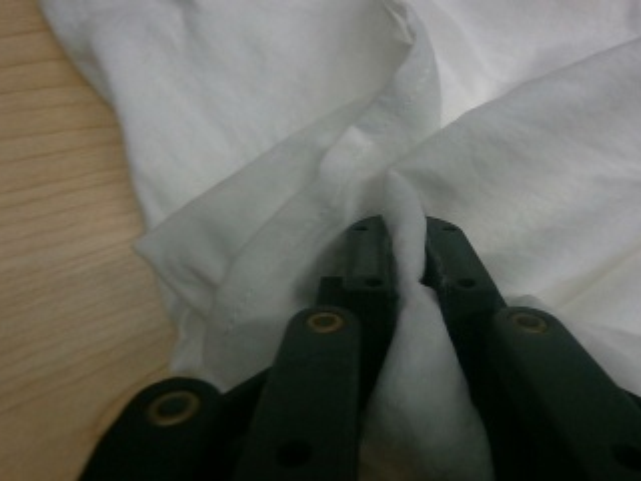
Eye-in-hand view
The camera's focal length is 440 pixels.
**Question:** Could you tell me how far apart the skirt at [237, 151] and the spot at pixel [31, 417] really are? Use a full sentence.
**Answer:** The vector from the skirt at [237, 151] to the spot at pixel [31, 417] has a length of 8.7 cm.

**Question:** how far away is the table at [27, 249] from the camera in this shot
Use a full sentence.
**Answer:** The table at [27, 249] lies at roughly 12.6 cm from the camera.

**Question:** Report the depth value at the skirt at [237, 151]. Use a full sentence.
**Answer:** The estimated depth of the skirt at [237, 151] from the camera is 13.8 cm.

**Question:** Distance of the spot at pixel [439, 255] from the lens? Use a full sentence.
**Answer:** From the viewpoint of this photo, the spot at pixel [439, 255] is 8.9 cm away.

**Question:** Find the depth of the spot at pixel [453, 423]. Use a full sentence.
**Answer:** The camera is separated from the spot at pixel [453, 423] by 7.0 cm.

